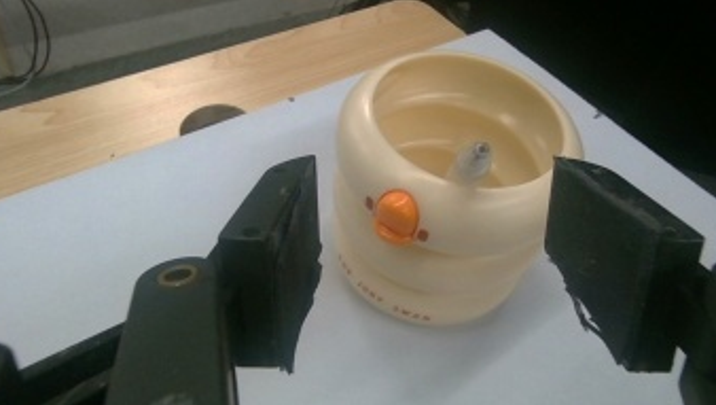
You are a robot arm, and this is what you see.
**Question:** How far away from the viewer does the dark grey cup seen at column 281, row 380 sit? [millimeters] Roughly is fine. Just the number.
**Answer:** Not in the image.

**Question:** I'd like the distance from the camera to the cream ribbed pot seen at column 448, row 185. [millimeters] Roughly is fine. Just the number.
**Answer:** 156

